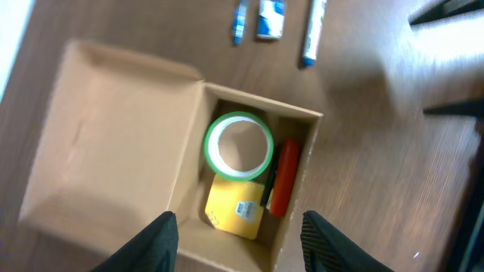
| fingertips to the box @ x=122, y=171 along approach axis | 16.5 cm |
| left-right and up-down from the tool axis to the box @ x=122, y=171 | 13.8 cm to the left; 8.8 cm down |
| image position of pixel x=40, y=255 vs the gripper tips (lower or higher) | lower |
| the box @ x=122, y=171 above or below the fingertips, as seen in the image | above |
